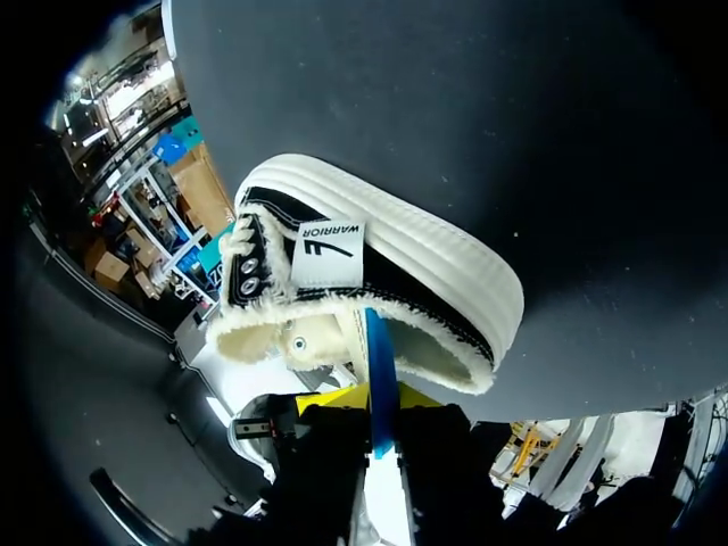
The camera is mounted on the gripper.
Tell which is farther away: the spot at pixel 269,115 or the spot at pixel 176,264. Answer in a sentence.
Comparing how far the spot at pixel 269,115 and the spot at pixel 176,264 are from the camera, the farther is the spot at pixel 176,264.
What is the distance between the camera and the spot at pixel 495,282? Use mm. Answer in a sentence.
From the viewpoint of this photo, the spot at pixel 495,282 is 99 mm away.
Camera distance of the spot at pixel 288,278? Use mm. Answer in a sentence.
The camera is separated from the spot at pixel 288,278 by 110 mm.
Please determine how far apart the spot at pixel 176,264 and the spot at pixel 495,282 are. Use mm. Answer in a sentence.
The real-world distance between the spot at pixel 176,264 and the spot at pixel 495,282 is approximately 2904 mm.
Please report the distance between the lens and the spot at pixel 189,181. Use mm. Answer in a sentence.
Measured from the camera, the spot at pixel 189,181 is 551 mm away.
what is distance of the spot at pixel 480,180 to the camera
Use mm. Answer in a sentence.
The spot at pixel 480,180 lies at roughly 82 mm from the camera.
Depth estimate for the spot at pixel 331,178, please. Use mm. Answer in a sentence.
Relative to the camera, the spot at pixel 331,178 sits at a depth of 135 mm.
